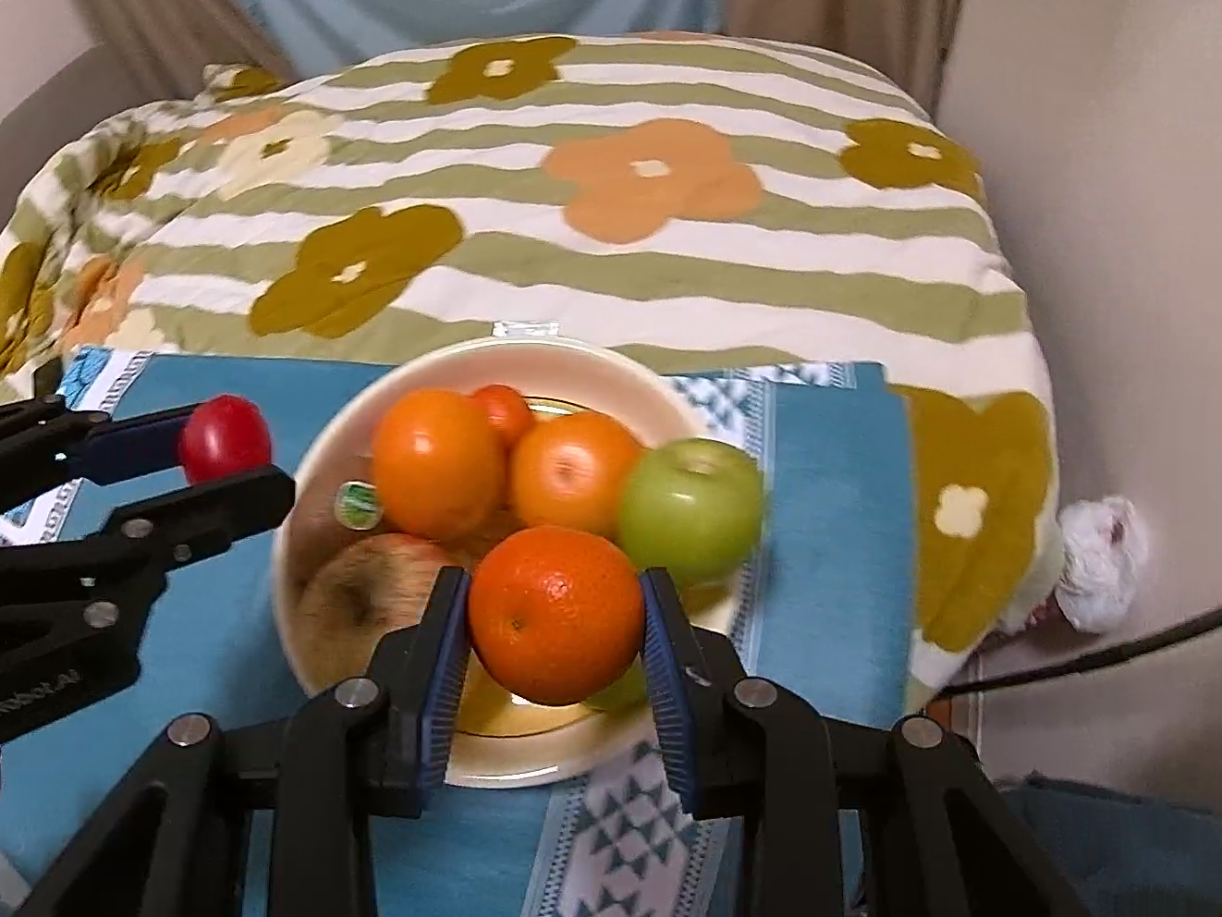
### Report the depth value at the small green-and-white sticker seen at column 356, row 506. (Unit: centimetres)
Around 22.8 cm.

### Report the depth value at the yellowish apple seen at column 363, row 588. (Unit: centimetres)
Around 18.4 cm.

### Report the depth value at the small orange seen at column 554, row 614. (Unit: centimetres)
Around 9.9 cm.

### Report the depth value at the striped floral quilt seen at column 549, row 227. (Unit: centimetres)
Around 64.2 cm.

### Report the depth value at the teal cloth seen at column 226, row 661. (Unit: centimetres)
Around 24.3 cm.

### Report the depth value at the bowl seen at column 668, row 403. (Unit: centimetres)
Around 24.2 cm.

